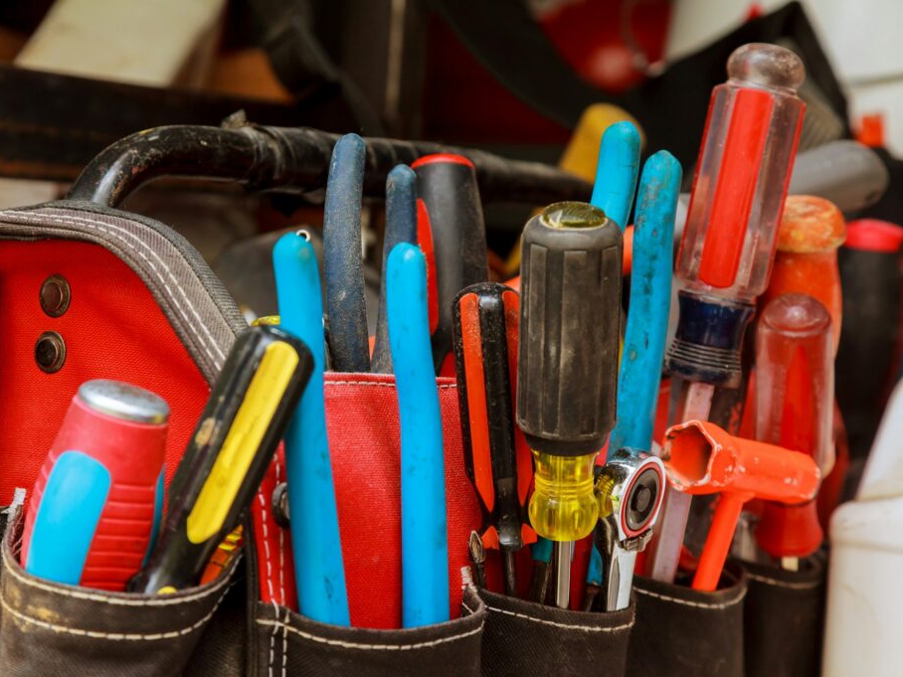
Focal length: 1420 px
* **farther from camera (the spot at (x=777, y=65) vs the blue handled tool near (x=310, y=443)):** The spot at (x=777, y=65)
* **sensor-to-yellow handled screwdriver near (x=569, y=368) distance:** 18.3 in
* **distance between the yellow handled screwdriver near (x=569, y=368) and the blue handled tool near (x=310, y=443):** 3.5 in
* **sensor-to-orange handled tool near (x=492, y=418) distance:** 20.1 in
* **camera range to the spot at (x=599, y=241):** 17.8 in
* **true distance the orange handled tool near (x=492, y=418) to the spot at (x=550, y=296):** 2.7 in
